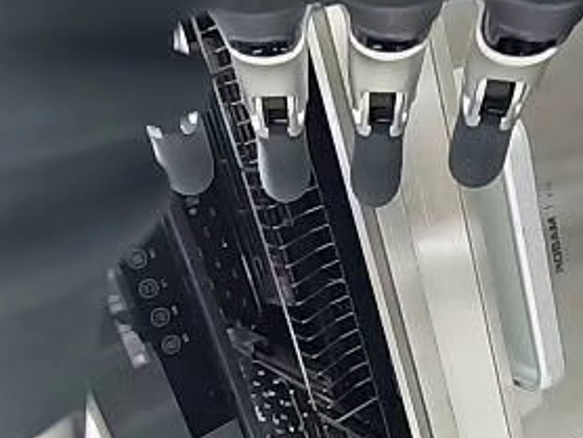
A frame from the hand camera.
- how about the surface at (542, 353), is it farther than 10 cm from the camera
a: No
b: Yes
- b
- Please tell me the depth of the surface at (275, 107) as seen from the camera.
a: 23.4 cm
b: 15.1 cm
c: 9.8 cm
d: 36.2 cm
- b
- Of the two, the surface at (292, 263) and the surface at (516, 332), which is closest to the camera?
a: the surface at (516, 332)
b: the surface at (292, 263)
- a
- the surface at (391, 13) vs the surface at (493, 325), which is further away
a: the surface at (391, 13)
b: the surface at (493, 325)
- b
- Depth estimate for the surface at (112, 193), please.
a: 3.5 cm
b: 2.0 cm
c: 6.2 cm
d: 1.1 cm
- c
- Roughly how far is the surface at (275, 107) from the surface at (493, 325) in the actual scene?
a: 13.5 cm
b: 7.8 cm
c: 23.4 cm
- c
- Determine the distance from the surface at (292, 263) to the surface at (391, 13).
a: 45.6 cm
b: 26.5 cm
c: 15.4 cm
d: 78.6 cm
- a
